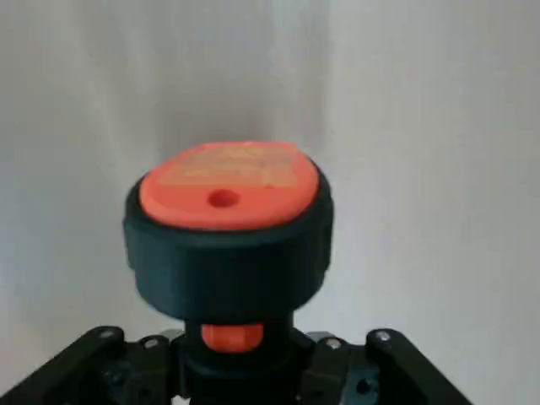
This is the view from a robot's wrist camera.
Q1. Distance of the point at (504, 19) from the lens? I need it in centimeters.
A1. 17.3 cm

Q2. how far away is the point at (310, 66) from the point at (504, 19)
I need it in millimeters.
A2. 105 mm

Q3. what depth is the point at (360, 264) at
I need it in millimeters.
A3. 245 mm

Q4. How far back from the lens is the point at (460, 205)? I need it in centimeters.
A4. 22.3 cm

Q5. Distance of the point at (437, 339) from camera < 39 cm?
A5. yes

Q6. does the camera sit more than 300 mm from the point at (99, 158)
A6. no

